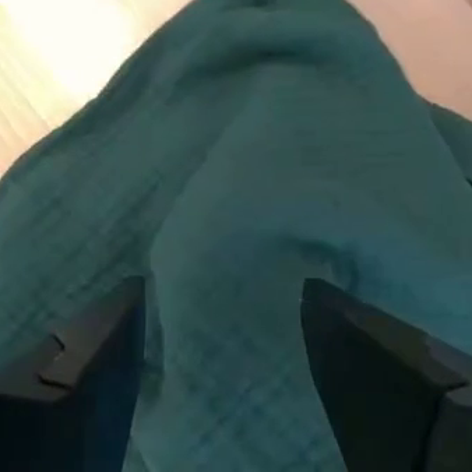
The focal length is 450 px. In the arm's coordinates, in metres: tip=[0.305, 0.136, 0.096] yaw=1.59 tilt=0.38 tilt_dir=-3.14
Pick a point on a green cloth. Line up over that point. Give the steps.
Green cloth: pixel (229, 249)
Going straight down, the gripper lands at: (219, 281)
Gap right in the image ≈ 0.003 m
Gap up in the image ≈ 0.011 m
Image right, in the arm's axes = (cos(yaw), sin(yaw)) = (cos(1.59), sin(1.59)) = (-0.019, 1.000)
Image up, in the arm's axes = (-sin(yaw), cos(yaw)) = (-1.000, -0.019)
Move = gap right · image right + gap up · image up = 0.003 · (-0.019, 1.000) + 0.011 · (-1.000, -0.019) = (-0.011, 0.003) m
New position = tip + move = (0.305, 0.136) + (-0.011, 0.003) = (0.294, 0.139) m
Distance to move = √((-0.011)² + 0.003²) = 0.011 m
Lined up to begin with (within 0.02 m)? 0.011 < 0.02, so yes
